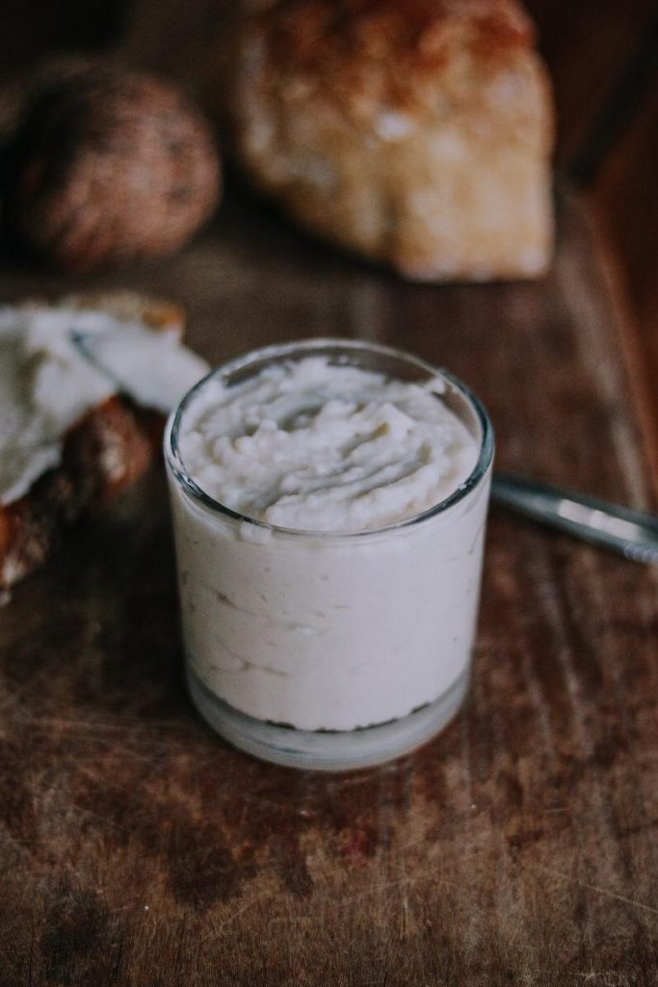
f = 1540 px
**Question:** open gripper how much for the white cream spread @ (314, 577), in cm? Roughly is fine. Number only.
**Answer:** 6

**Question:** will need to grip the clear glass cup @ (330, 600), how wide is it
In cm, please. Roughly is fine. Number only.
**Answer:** 6

